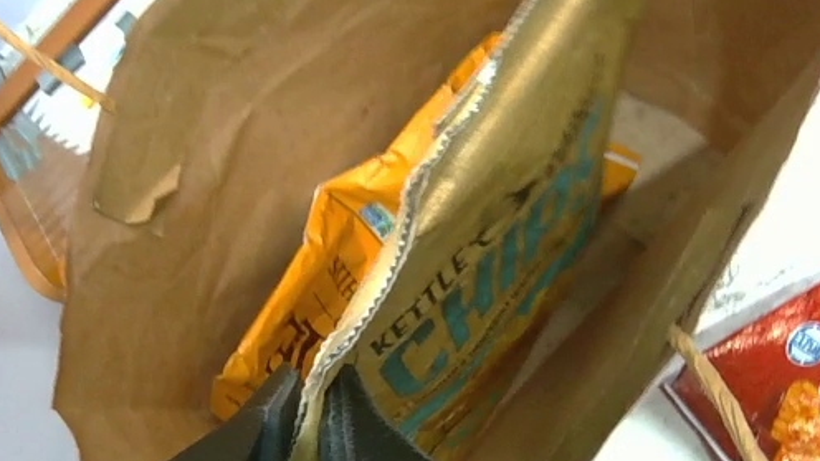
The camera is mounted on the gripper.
Query: Still short of the small red packet at (x=794, y=365) after the jaws advance 5 cm straight ahead?
A. No
B. Yes
Result: B
Query: From the wrist camera, does the small red packet at (x=794, y=365) show up left or right of the gripper?
A. left
B. right
Result: B
